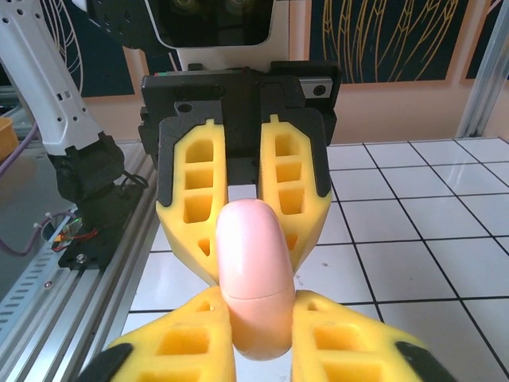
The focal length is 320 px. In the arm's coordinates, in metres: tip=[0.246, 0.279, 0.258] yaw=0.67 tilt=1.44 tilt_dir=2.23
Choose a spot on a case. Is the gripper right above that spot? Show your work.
Case: pixel (253, 263)
Spot straight below the gripper: (261, 310)
Error right in the picture ≈ -0.003 m
Error up in the picture ≈ 0.000 m
Picture right, in the arm's axes = (cos(yaw), sin(yaw)) = (cos(0.67), sin(0.67)) = (0.784, 0.621)
Picture up, in the arm's axes = (-sin(yaw), cos(yaw)) = (-0.621, 0.784)
Move = error right × picture right + error up × picture up = -0.003 × (0.784, 0.621) + 0.000 × (-0.621, 0.784) = (-0.002, -0.002) m
Goal = tip + move = (0.246, 0.279) + (-0.002, -0.002) = (0.244, 0.277) m
Distance to move = √((-0.002)² + (-0.002)²) = 0.003 m
Lined up (within 0.02 m)? 0.003 < 0.02, so yes
